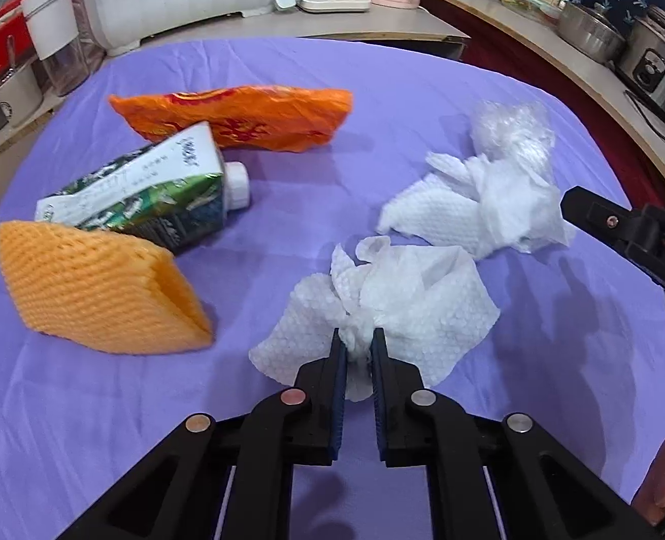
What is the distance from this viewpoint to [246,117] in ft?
0.475

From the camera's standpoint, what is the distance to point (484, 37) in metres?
0.462

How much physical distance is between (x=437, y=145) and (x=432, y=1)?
62.9 centimetres

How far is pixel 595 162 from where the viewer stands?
249 millimetres

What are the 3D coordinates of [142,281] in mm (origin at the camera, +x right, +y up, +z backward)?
(-61, -4, -87)

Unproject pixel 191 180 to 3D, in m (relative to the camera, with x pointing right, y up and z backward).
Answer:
(-0.066, 0.040, -0.130)

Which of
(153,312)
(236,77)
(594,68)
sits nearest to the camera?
(153,312)

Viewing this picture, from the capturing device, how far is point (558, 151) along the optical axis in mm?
243

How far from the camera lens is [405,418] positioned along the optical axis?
72 millimetres

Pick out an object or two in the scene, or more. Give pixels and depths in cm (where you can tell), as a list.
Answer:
- purple cloth (408,78): 26.4 cm
- white paper towel (424,302): 13.4 cm
- green carton (144,200): 12.4 cm
- orange foam net (94,297)
- orange wrapper (246,116): 14.3 cm

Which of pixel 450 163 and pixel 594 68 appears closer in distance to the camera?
pixel 450 163

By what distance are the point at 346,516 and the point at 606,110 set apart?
1.922 ft

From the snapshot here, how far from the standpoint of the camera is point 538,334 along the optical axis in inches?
6.06

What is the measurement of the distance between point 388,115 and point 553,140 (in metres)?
0.134

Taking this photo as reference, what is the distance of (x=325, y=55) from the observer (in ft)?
0.891

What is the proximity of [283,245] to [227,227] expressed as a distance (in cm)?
3.5

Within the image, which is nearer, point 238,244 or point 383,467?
point 383,467

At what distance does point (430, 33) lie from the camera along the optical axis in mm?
429
